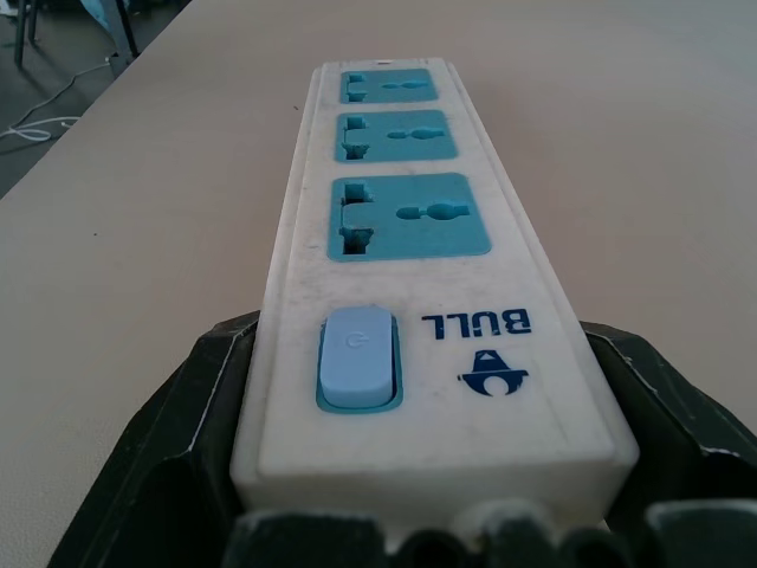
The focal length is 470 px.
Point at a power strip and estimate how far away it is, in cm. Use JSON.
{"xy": [407, 249], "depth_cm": 9.3}
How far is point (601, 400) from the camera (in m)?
0.067
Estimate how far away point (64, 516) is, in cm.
10.0
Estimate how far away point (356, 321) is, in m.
0.074
